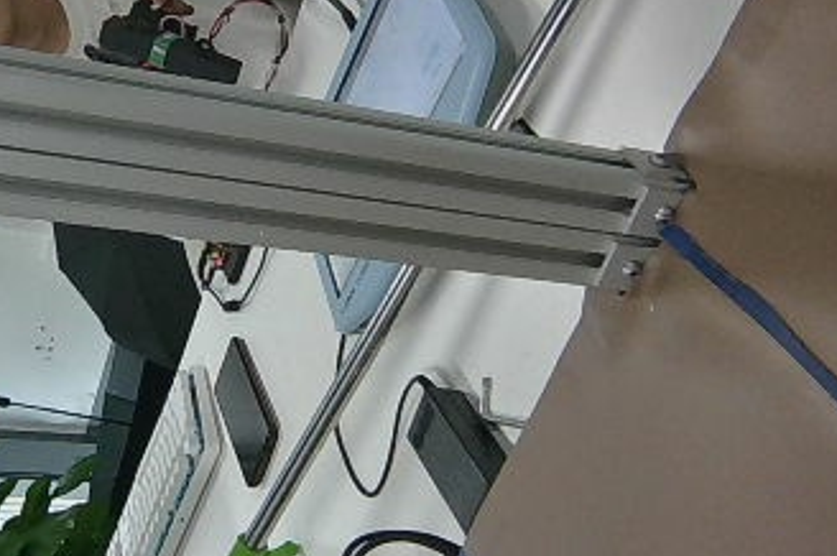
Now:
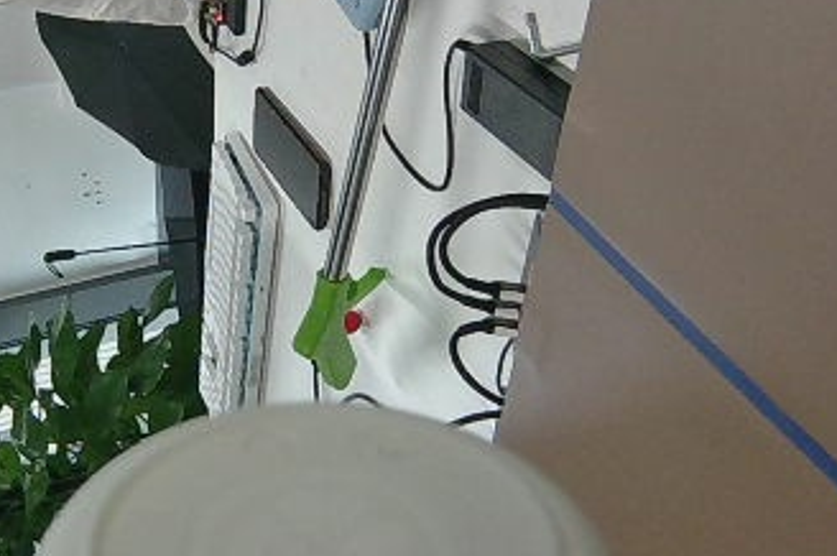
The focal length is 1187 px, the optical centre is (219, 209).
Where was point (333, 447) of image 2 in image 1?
out of view
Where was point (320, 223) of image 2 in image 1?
[254, 480]
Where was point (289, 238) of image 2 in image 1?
[221, 481]
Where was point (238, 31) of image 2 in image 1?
[232, 280]
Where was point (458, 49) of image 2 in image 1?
[418, 383]
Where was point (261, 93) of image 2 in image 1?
[236, 342]
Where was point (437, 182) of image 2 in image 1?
[369, 488]
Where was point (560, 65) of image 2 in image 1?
[501, 432]
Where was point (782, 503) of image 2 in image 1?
out of view
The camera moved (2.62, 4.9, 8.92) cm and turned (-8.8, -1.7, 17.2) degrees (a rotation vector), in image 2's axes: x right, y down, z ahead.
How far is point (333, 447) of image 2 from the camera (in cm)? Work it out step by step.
Match in image 1: out of view, so can't triangulate
Depth ~ 12.6 cm
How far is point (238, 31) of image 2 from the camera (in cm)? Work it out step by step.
Match in image 1: (232, 280)
Lens distortion: small
With the camera's turn undone = (232, 280) rotated by (8.8, 1.7, -17.2) degrees = (260, 88)
Parallax in y = 88 - 31 = 57 px
Pixels from centre = 88 - 209 = -121 px
Depth = (focal length * move down - pixels from centre * move ahead) / parallax = (1187 * 4.9 - (-121) * 8.92) / 57 = (5816.3 - (-1079.32)) / 57 = 6895.62 / 57 = 121.0 cm
